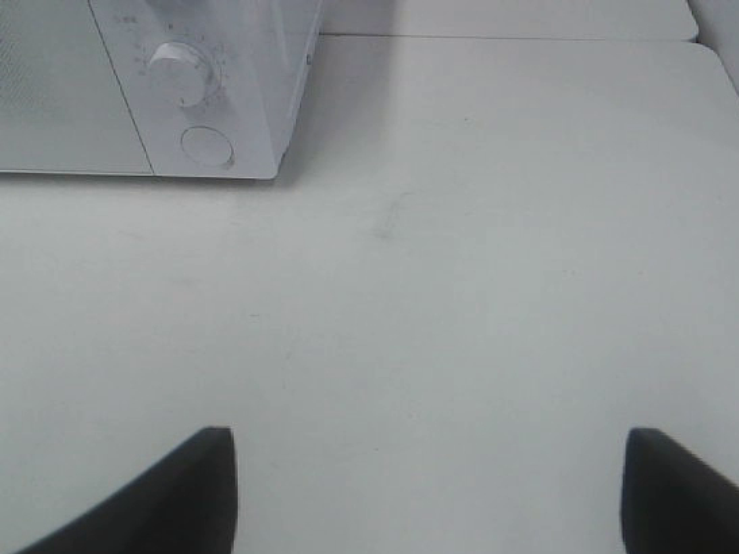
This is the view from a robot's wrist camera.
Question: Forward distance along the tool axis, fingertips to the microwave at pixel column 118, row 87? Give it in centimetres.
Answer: around 38.0 cm

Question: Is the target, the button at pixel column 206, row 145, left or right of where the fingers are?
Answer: left

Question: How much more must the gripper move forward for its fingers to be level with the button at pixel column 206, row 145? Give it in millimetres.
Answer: around 399 mm

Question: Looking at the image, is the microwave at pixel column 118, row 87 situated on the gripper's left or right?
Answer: left

